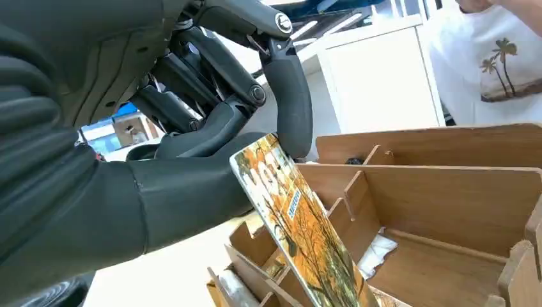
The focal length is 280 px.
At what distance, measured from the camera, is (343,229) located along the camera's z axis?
0.187 meters

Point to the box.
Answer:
(447,192)

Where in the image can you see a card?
(300, 236)
